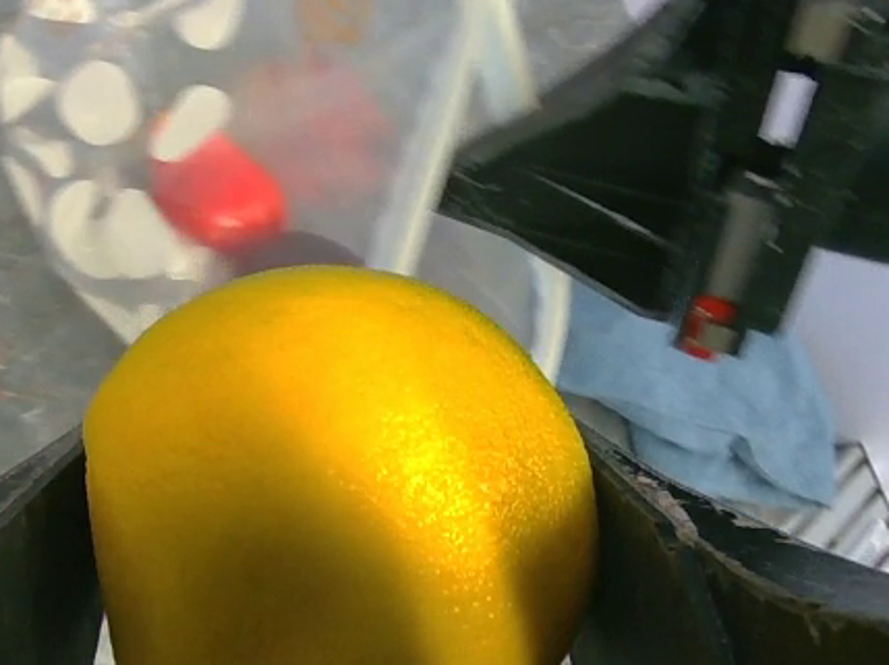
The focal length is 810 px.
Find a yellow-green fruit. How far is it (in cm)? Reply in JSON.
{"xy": [342, 494], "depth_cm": 9.2}
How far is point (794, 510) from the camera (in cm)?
64.5
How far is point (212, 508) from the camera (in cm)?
9.3
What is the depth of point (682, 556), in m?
0.09
